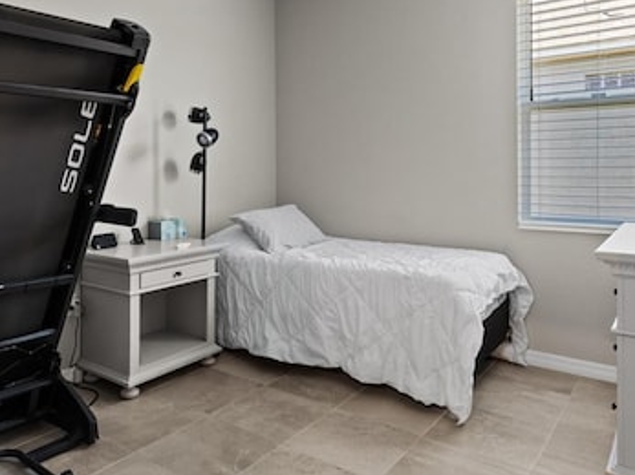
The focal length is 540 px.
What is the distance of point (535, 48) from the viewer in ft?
11.1

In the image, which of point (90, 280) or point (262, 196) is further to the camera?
point (262, 196)

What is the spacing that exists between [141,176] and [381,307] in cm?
171

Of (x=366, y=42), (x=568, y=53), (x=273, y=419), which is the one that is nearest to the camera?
(x=273, y=419)

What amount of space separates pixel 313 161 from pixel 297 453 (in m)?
2.47

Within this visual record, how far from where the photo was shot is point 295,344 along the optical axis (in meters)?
3.21

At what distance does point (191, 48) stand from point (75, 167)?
6.55ft

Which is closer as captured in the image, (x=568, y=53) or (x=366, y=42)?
(x=568, y=53)

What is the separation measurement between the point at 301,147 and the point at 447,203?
130 centimetres

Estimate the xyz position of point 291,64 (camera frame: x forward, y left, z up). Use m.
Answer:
(4.35, 0.22, 1.45)

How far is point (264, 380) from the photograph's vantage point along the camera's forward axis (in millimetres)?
3176

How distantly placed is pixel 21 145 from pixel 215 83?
7.47 ft

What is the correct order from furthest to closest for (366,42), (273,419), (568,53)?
(366,42) → (568,53) → (273,419)

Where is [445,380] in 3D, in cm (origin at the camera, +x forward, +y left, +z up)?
(274, -60, -67)

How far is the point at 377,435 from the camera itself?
8.50 feet

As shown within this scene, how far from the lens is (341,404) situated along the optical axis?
2.90m

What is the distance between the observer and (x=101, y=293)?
2.90m

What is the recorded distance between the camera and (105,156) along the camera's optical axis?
6.47 feet

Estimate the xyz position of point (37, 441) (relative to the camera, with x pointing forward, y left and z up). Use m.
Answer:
(2.38, 1.25, -0.90)

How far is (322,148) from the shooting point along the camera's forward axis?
4.27m

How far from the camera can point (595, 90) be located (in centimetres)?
326

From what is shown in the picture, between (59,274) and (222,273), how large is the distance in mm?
1433

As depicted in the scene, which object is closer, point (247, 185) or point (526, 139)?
point (526, 139)
